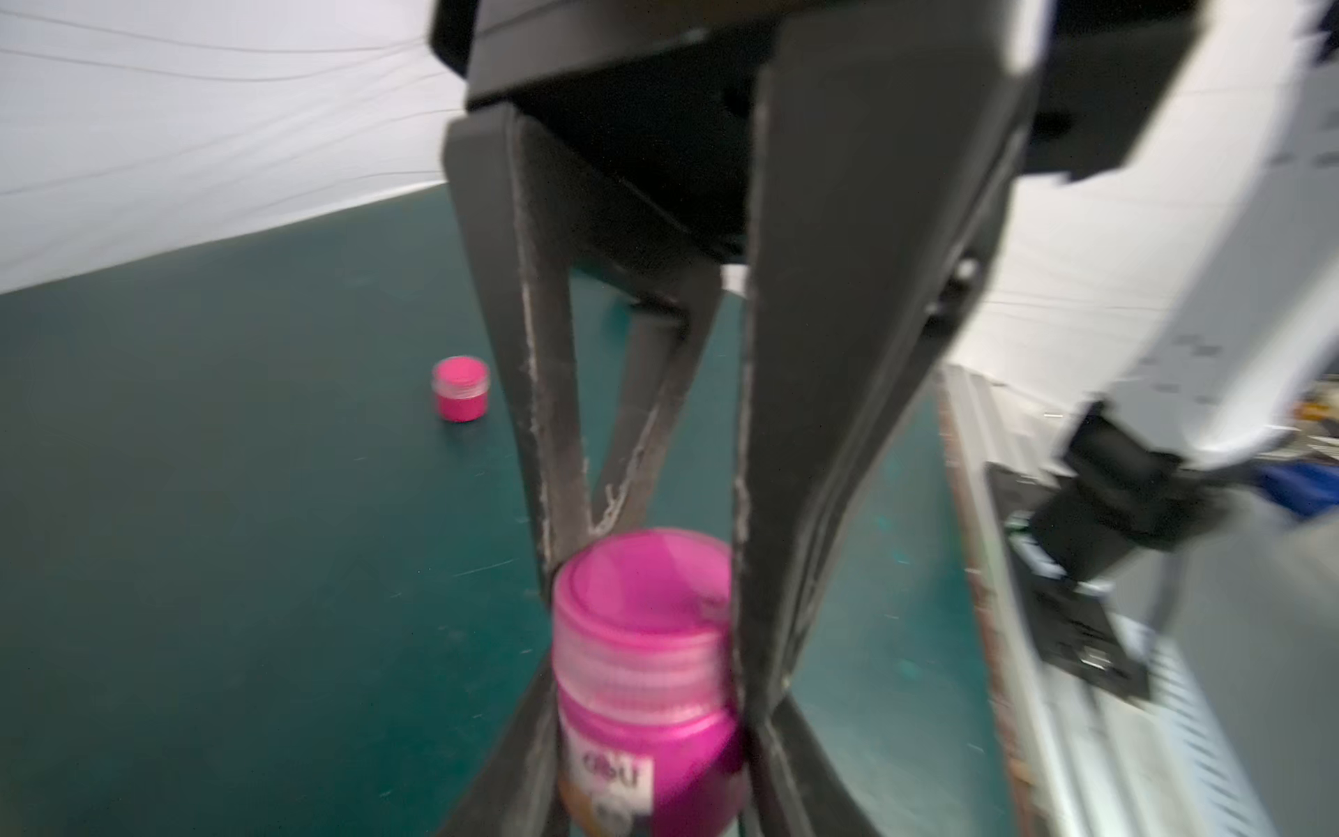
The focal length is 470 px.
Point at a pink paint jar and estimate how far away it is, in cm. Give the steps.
Location: (641, 762)
Edge pixels: (557, 691), (728, 680)
Apparent size = √((728 − 557)² + (691 − 680)²) = 171 px
Actual size ≈ 2.6 cm
Depth = focal length × actual size ÷ apparent size = 470 × 2.6 ÷ 171 = 7.1 cm
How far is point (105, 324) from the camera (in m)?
0.329
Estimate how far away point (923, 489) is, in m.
0.422
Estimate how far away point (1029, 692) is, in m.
0.298
